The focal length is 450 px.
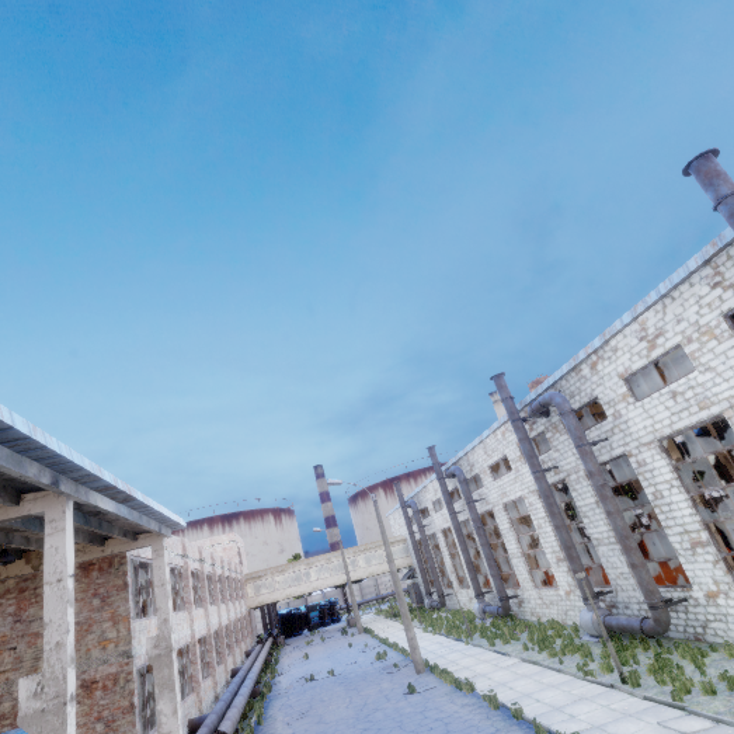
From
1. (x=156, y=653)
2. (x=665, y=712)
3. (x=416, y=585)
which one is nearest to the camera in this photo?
(x=665, y=712)

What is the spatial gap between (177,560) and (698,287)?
78.6 feet

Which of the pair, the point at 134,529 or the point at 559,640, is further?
the point at 559,640

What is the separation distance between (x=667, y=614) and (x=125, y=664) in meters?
18.8

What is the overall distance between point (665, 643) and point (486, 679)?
6873mm

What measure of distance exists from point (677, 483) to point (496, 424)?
1159 centimetres

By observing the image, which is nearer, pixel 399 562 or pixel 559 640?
pixel 559 640

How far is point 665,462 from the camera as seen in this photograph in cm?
1684

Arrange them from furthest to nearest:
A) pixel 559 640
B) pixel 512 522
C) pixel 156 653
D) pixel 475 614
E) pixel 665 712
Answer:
pixel 475 614, pixel 512 522, pixel 559 640, pixel 156 653, pixel 665 712

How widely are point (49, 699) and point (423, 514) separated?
41571 millimetres

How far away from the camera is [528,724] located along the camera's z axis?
1287 centimetres

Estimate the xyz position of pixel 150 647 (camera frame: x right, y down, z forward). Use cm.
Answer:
(-664, 865, 1294)

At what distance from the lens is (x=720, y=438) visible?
3342 cm

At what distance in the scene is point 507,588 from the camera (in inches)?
1200

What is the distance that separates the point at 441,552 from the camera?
44.9 meters

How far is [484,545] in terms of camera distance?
2986cm

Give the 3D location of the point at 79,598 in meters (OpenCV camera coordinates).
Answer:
(-9.49, 7.67, 13.83)

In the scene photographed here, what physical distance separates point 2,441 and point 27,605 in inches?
456

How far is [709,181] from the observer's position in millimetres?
12790

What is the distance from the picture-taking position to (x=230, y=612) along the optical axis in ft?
110

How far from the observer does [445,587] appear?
42.8 meters

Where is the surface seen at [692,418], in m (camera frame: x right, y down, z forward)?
(10.79, 1.81, 15.62)
